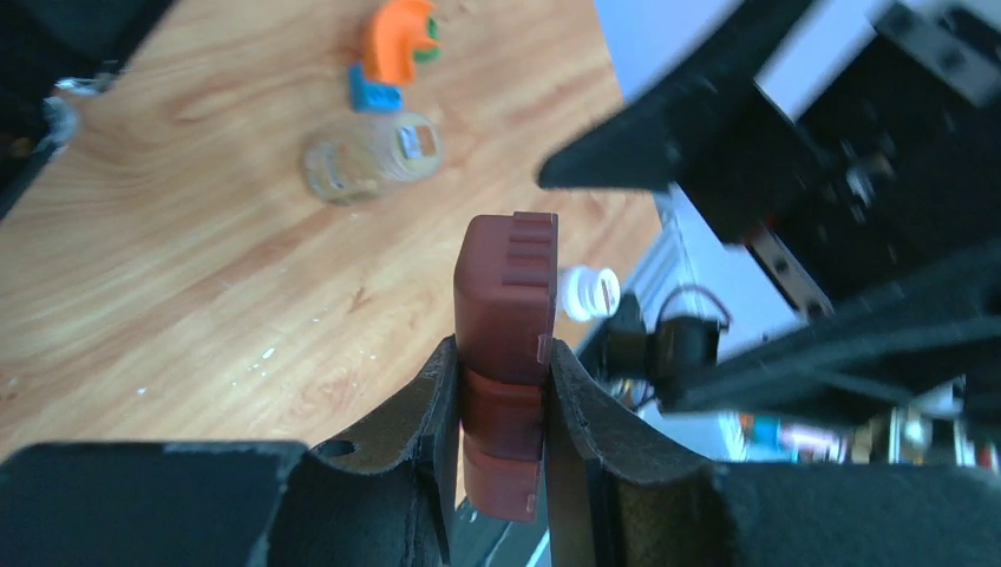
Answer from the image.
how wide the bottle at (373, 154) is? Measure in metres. Somewhere near 0.050m.
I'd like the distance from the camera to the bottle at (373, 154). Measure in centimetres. 30.2cm.
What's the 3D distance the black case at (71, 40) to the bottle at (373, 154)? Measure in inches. They're about 5.5in apart.
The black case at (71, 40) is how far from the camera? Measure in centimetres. Estimated at 22.0cm.
